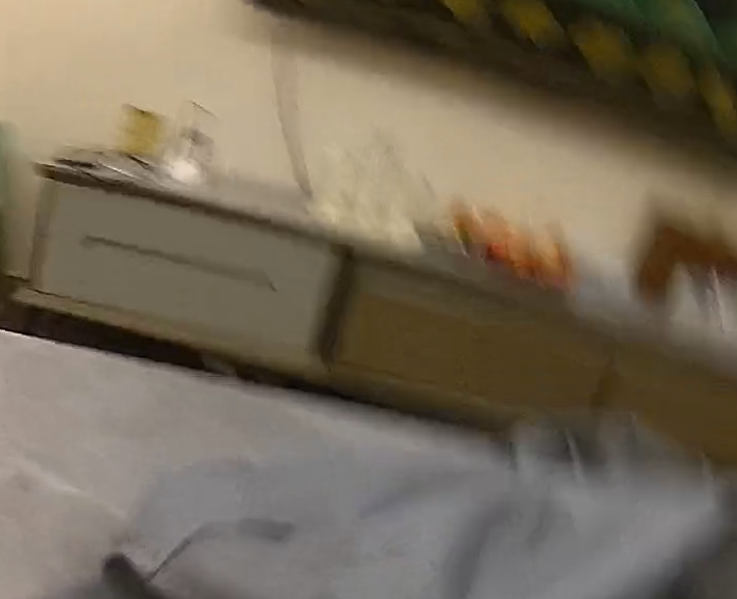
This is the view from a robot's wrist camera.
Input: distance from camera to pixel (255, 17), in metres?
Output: Roughly 1.782 m
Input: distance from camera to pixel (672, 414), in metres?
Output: Roughly 1.698 m
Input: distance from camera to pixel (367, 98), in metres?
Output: Roughly 1.853 m
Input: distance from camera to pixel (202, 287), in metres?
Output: Roughly 1.588 m
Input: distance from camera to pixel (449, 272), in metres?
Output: Roughly 1.602 m
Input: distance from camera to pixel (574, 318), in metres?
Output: Roughly 1.634 m
